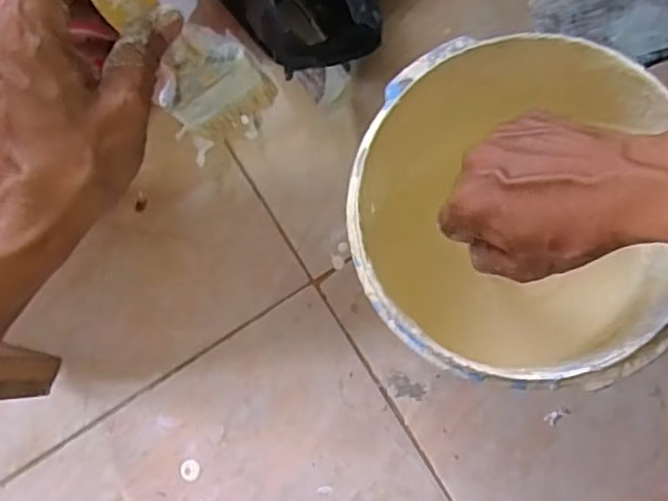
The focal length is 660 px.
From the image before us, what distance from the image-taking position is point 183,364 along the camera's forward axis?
60.0 centimetres

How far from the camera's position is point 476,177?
13.91 inches

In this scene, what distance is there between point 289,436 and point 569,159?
355 mm

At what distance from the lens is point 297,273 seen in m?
0.602

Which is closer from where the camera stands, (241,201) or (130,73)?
(130,73)

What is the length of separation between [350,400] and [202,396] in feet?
0.444

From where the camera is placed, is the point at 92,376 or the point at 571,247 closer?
the point at 571,247

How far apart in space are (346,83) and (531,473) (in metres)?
0.376

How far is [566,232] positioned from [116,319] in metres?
0.421

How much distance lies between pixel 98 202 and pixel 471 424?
0.375 meters

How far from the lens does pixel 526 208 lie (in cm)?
33.7

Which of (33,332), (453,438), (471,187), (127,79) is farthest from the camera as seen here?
(33,332)

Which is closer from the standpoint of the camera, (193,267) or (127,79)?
(127,79)

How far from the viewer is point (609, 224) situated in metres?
0.318

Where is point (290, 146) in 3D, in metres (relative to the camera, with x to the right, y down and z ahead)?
(-0.040, -0.094, 0.623)

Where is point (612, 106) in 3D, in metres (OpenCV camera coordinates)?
(0.184, -0.093, 0.441)

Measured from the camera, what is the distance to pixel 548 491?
0.536m

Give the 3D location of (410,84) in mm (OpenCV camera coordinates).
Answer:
(48, -101, 417)

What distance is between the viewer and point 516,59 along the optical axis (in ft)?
1.400

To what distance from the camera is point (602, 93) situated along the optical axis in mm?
439

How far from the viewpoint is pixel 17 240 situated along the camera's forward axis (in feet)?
0.967

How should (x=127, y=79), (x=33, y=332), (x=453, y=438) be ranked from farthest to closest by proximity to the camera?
1. (x=33, y=332)
2. (x=453, y=438)
3. (x=127, y=79)

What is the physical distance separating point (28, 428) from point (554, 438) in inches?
18.60
